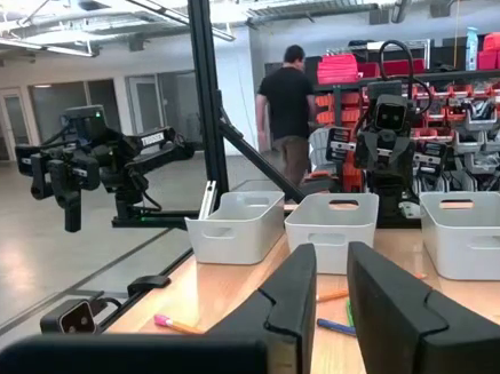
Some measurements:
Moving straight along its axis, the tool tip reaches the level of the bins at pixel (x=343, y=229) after 15.4in.
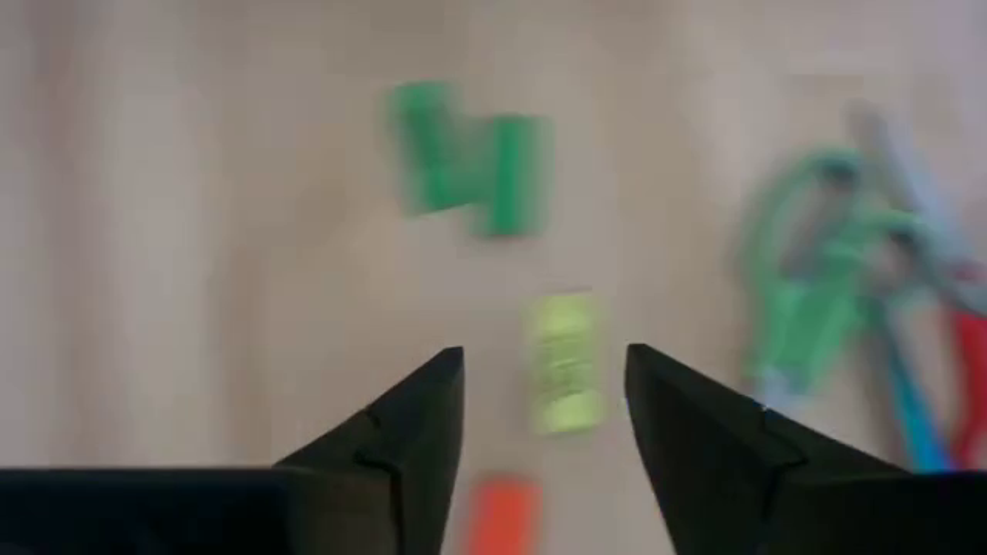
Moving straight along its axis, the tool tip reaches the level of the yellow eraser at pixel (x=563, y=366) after 2.7in.
